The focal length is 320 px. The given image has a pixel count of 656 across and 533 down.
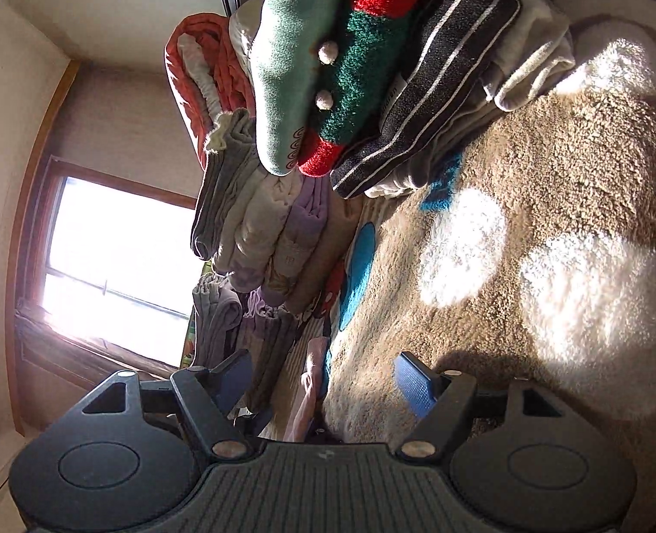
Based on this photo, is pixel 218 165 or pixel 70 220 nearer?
pixel 218 165

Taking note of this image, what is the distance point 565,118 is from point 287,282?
1.327ft

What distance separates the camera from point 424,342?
0.158m

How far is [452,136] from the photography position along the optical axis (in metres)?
0.184

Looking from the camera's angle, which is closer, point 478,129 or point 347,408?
point 478,129

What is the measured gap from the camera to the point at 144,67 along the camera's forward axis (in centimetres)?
155.9

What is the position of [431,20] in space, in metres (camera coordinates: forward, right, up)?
(0.109, 0.047, 0.112)

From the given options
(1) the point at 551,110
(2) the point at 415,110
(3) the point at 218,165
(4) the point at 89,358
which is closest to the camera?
(1) the point at 551,110

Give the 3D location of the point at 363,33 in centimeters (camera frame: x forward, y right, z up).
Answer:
(12.4, 1.7, 11.2)

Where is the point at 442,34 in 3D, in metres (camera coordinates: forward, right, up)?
(0.111, 0.051, 0.105)

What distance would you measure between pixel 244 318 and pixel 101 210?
1.838 metres

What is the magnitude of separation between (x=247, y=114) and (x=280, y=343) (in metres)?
0.387

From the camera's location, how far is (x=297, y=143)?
216mm

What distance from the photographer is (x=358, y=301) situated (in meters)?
0.280

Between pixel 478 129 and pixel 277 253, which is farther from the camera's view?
pixel 277 253

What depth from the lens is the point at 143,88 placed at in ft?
5.458

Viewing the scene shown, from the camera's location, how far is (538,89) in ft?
0.365

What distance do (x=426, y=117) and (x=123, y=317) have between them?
2208mm

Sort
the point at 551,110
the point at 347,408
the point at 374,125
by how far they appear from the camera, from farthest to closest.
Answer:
the point at 347,408
the point at 374,125
the point at 551,110

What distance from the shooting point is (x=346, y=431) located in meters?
0.211

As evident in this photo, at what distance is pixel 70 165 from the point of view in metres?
1.603

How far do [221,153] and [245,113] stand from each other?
0.078 meters

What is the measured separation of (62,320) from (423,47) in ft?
8.269
